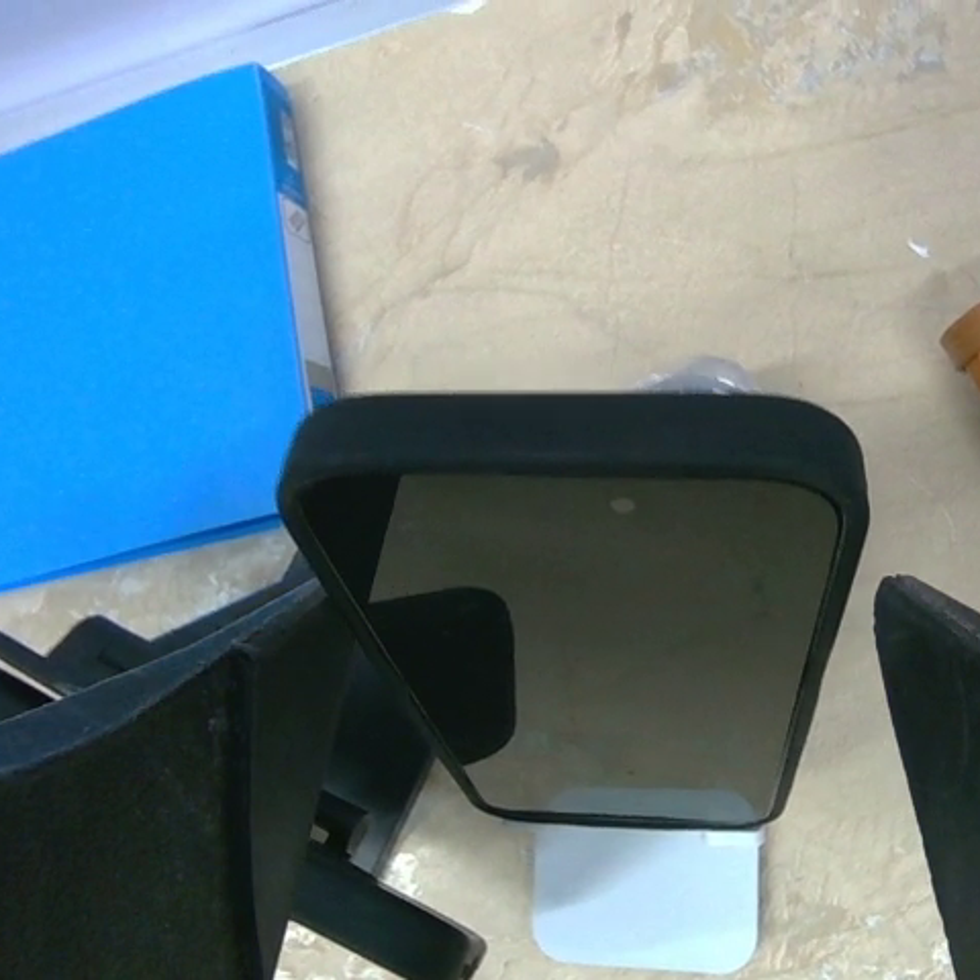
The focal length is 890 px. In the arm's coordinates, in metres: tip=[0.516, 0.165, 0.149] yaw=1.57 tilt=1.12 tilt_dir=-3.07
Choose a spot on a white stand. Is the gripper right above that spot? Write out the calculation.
White stand: pixel (646, 893)
Where the gripper would land: (613, 594)
Error right in the image ≈ -0.009 m (measured in the arm's xy plane; from this camera angle, the point appears right of the landing spot)
Error up in the image ≈ -0.072 m
Image right, in the arm's axes = (cos(yaw), sin(yaw)) = (cos(1.57), sin(1.57)) = (0.001, 1.000)
Image up, in the arm's axes = (-sin(yaw), cos(yaw)) = (-1.000, 0.001)
Move = error right × image right + error up × image up = -0.009 × (0.001, 1.000) + (-0.072) × (-1.000, 0.001) = (0.072, -0.009) m
Goal = tip + move = (0.516, 0.165) + (0.072, -0.009) = (0.588, 0.156) m
Length of the move = √(0.072² + (-0.009)²) = 0.073 m
Lined up (within 0.02 m)? 0.073 ≥ 0.02, so no
